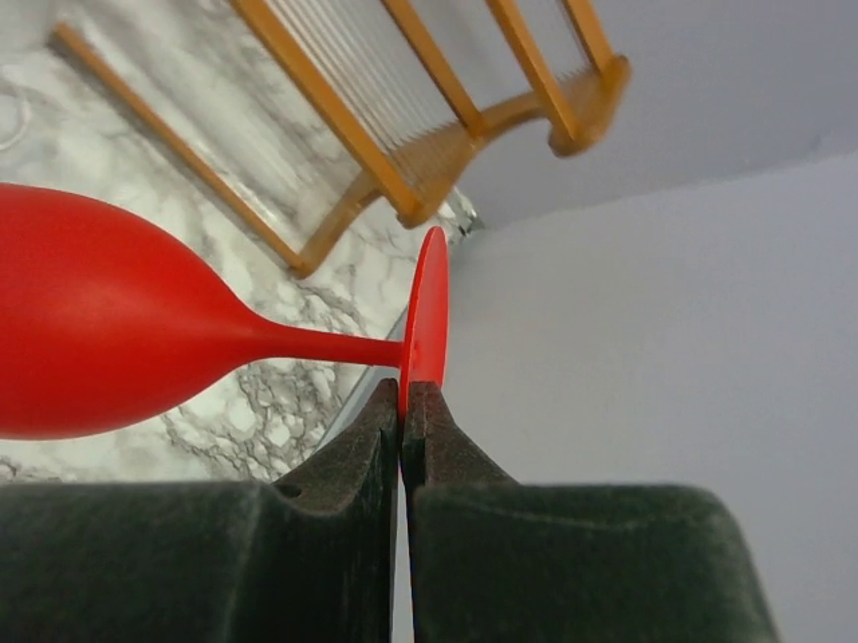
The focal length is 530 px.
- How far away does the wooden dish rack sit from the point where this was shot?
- About 489 mm.
